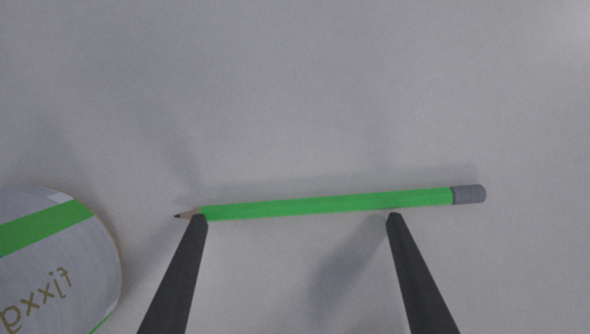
State the distance between the gripper fingertips and the pencil at [342, 203]. (Unit: m) No need to be exact. Leave out the unit.
0.02

Depth of the surface at [273, 179] from the viewer? (Unit: m) No need to be exact. Leave out the unit.
0.13

gripper axis vs the surface at [188, 170]: inside 0.02 m?
no

how far from the surface at [319, 92] are the gripper tips right now
(Unit: m) No need to be exact. Leave out the unit.
0.05

How far laterally do the gripper fingers have to travel to be aligned with the surface at [273, 179]? (Unit: m) No need to be exact. Leave out the unit. Positive means right.
-0.01

Tell me whether the jaws would still fall short of the surface at [188, 170] once pushed 0.045 m along their axis.
no

